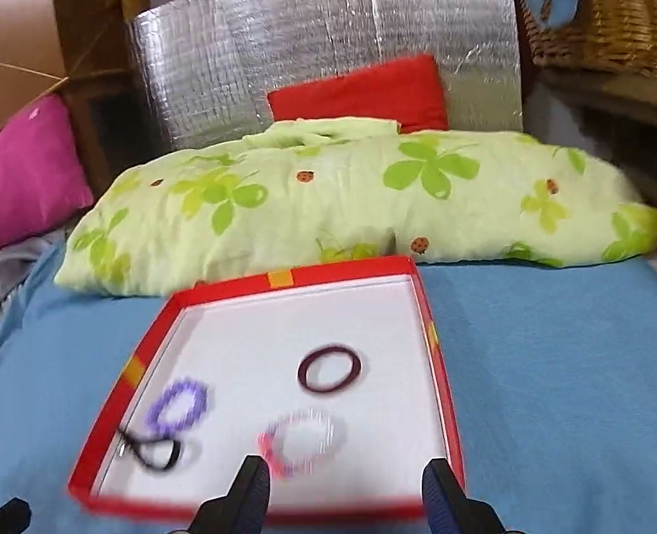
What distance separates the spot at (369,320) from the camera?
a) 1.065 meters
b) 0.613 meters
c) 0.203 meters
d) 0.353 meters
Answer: d) 0.353 meters
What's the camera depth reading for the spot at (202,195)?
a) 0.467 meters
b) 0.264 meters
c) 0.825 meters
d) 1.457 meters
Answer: a) 0.467 meters
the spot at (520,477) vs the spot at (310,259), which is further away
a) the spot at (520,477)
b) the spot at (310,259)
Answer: b) the spot at (310,259)
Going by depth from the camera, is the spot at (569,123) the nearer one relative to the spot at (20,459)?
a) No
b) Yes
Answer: a) No
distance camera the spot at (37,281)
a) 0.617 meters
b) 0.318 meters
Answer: a) 0.617 meters
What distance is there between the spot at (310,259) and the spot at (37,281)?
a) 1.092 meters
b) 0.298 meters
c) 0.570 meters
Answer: c) 0.570 meters
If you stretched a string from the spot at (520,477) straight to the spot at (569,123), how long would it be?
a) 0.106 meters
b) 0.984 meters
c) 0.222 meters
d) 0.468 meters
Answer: b) 0.984 meters
